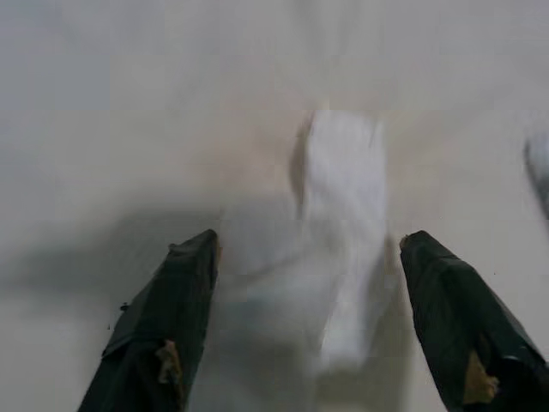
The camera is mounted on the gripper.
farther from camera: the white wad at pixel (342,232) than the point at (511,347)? Yes
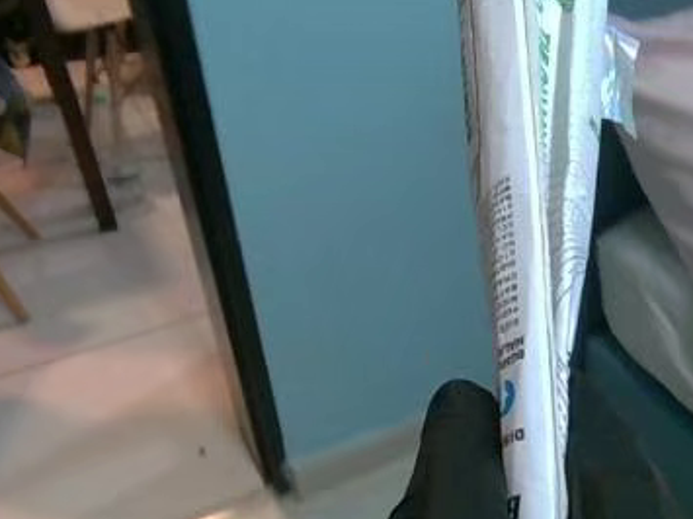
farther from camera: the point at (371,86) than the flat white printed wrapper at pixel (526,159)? Yes
